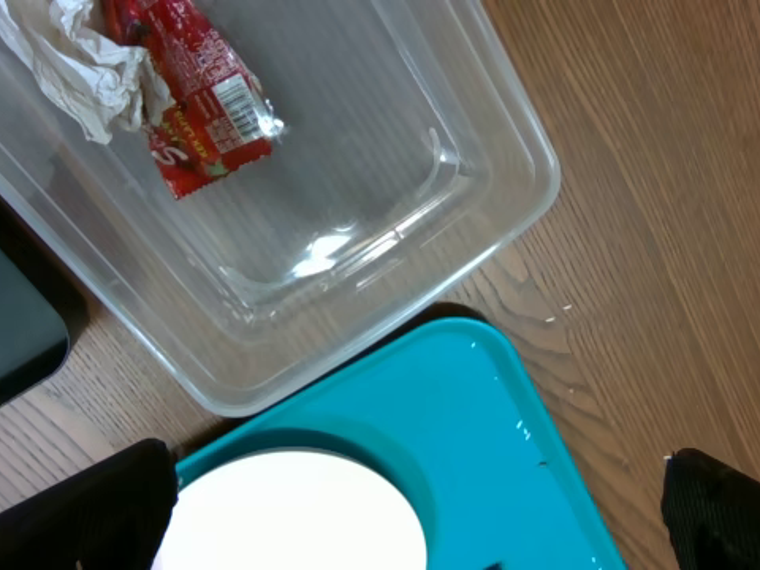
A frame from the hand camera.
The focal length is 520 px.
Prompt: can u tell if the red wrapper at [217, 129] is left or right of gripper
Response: Looks like left.

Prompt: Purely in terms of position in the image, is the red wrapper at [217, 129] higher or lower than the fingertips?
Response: The red wrapper at [217, 129] is higher in the image.

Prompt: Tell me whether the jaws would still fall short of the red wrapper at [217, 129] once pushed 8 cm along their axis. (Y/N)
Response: Y

